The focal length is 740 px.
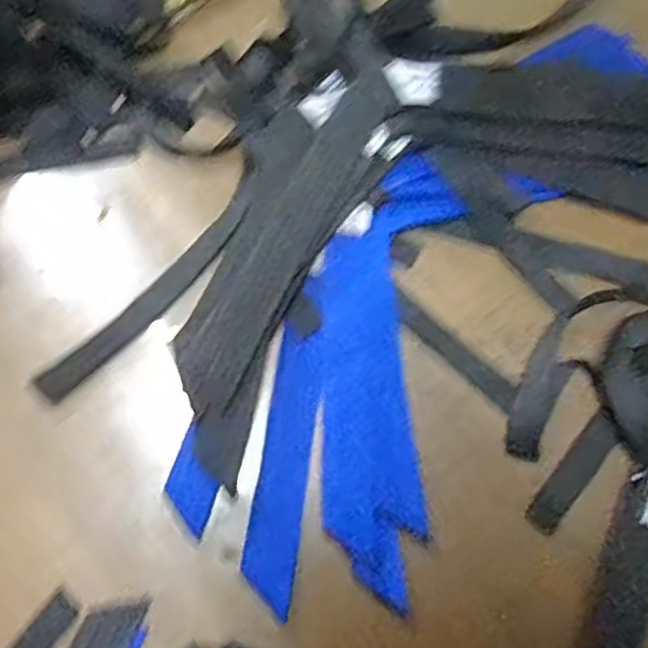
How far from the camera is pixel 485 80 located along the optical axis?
0.441 m

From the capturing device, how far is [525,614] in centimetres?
39.1

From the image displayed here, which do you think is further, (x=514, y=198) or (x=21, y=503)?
(x=514, y=198)

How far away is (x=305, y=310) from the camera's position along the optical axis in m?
0.401

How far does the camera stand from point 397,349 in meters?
0.411

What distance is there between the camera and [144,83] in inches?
16.46

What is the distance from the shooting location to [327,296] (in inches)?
15.93

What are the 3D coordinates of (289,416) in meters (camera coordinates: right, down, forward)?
(-0.019, 0.046, 0.394)

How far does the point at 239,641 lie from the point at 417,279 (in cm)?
20.6

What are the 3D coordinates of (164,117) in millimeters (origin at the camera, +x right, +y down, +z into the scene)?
(-96, -124, 422)

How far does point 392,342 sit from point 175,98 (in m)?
0.191

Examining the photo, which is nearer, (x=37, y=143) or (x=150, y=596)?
(x=150, y=596)

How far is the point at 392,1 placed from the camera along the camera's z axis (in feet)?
1.490

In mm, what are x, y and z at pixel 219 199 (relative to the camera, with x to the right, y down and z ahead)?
(-62, -74, 423)

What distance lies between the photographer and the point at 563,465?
406 mm

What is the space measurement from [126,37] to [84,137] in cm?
6.4

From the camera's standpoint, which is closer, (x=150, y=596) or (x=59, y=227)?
(x=150, y=596)

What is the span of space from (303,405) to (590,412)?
0.147m

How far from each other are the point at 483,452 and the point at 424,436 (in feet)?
0.103

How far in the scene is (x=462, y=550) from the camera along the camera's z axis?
0.394 metres

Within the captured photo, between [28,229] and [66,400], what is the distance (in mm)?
104
